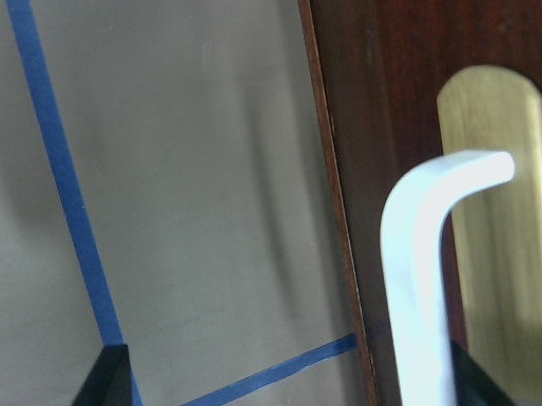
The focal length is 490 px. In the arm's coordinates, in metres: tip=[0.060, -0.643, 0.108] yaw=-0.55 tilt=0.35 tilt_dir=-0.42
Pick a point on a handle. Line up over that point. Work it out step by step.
Handle: pixel (419, 283)
Going straight down, the gripper lands at: (191, 272)
Error right in the image ≈ 0.025 m
Error up in the image ≈ 0.030 m (as if seen from straight overhead; perspective puts the point's pixel below the landing spot)
Image right, in the arm's axes = (cos(yaw), sin(yaw)) = (cos(-0.55), sin(-0.55)) = (0.853, -0.523)
Image up, in the arm's axes = (-sin(yaw), cos(yaw)) = (0.523, 0.853)
Move = error right · image right + error up · image up = 0.025 · (0.853, -0.523) + 0.030 · (0.523, 0.853) = (0.037, 0.013) m
New position = tip + move = (0.060, -0.643) + (0.037, 0.013) = (0.097, -0.630) m
Length of the move = √(0.037² + 0.013²) = 0.039 m
Lined up before moving (within 0.02 m)? 0.039 ≥ 0.02, so no
